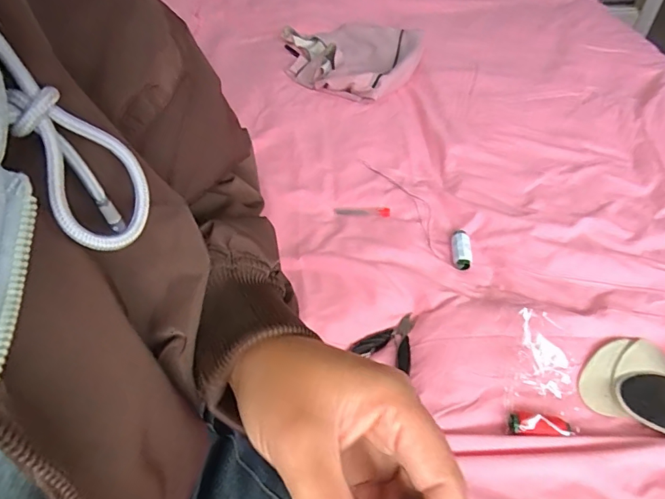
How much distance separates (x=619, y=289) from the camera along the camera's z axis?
1.861ft

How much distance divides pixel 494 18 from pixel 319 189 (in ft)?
2.574

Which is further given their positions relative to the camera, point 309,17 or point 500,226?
point 309,17

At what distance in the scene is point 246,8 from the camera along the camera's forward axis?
3.934 feet

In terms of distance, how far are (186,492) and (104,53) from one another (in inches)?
7.70

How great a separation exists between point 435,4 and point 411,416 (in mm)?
1284

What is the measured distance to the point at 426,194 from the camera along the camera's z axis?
0.705m

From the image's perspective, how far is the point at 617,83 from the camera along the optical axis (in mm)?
895

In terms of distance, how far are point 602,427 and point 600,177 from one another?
1.379 feet

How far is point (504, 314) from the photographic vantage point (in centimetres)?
53.0

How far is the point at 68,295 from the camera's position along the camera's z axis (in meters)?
0.167

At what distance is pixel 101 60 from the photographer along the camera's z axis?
17.8 cm

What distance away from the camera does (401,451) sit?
17.5 cm

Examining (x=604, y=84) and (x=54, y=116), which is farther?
(x=604, y=84)

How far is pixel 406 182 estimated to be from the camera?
0.725m

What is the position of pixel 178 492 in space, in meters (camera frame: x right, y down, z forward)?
(-0.070, 0.110, 0.206)

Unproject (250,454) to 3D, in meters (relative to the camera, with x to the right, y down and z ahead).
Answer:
(-0.071, 0.178, 0.393)

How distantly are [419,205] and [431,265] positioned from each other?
11.6 centimetres

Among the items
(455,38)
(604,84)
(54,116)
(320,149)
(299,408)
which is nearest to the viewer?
(54,116)

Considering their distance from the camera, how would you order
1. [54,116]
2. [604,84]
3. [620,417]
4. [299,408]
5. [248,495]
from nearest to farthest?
1. [54,116]
2. [299,408]
3. [248,495]
4. [620,417]
5. [604,84]

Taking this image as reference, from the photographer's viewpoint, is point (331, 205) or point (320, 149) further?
point (320, 149)

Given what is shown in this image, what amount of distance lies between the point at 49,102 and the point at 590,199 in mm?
720

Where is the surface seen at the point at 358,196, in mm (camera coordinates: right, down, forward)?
(41, -83, 708)
